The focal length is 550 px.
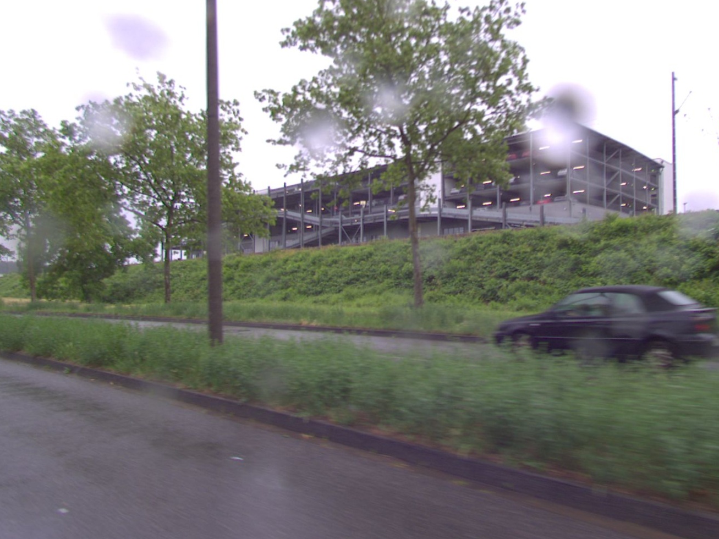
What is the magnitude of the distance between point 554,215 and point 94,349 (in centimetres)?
6525

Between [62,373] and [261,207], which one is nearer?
[62,373]

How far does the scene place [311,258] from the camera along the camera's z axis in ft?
177

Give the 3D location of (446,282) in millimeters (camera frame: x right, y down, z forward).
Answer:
(5853, 820, 35919)

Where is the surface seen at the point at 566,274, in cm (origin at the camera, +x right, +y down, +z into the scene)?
(1149, 24, 2938)

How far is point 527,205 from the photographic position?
2782 inches

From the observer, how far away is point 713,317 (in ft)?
25.2

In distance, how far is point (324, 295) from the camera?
135ft

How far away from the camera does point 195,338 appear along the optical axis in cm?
940

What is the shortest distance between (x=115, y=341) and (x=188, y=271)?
62670 mm

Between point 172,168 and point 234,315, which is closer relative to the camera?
point 234,315

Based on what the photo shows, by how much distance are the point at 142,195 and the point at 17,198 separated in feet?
29.3

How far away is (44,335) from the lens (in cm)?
1148

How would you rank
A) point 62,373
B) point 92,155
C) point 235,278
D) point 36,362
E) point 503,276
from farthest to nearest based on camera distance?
point 235,278 → point 503,276 → point 92,155 → point 36,362 → point 62,373

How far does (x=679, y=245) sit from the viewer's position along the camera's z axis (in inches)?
1076

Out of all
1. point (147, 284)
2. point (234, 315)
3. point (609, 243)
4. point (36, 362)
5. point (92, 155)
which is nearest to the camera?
point (36, 362)

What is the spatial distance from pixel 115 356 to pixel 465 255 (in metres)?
31.3

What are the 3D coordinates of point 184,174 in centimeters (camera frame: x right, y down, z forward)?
(-784, -416, 2586)

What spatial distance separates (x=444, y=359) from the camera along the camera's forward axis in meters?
14.9

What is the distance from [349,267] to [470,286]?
15201 millimetres

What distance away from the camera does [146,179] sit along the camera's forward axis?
101ft

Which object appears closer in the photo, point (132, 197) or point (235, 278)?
point (132, 197)

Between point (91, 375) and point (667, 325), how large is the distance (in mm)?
9393
